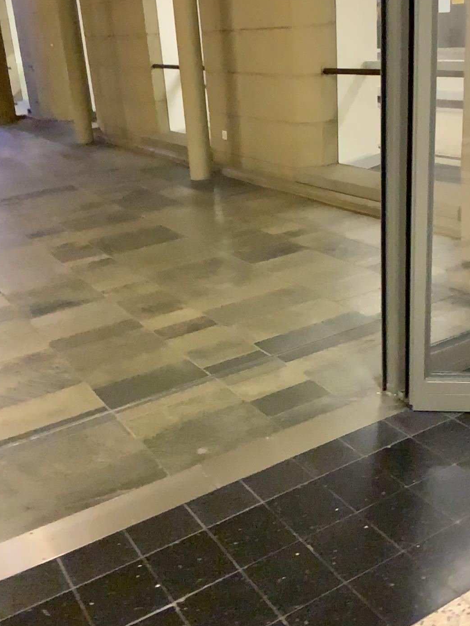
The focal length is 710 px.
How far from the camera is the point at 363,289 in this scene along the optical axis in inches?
150

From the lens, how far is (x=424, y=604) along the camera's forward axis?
1808 millimetres

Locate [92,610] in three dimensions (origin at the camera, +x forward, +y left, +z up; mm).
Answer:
(1871, 364, -763)

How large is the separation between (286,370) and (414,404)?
585 millimetres

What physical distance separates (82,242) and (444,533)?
355 centimetres

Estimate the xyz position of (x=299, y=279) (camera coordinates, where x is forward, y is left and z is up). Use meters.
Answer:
(4.04, -0.36, 0.19)

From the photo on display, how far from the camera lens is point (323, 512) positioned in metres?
2.15

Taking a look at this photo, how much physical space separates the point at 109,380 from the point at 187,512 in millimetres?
1000

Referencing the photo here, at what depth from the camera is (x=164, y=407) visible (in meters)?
2.81

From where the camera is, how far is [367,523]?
210 centimetres

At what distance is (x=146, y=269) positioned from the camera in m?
4.39

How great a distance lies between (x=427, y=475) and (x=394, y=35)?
4.59 ft

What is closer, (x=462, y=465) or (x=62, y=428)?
(x=462, y=465)

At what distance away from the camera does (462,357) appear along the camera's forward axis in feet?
9.09

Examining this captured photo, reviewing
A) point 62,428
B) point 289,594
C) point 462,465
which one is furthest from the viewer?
point 62,428

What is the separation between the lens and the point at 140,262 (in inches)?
178

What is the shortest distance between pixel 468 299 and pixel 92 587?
7.65 ft

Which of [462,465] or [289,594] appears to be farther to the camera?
[462,465]

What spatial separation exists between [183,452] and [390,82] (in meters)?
1.44

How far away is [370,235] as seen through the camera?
188 inches

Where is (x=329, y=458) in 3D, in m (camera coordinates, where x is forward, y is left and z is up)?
(2.41, -0.32, -0.49)

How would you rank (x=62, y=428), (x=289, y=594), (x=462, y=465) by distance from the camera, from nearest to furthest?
(x=289, y=594)
(x=462, y=465)
(x=62, y=428)
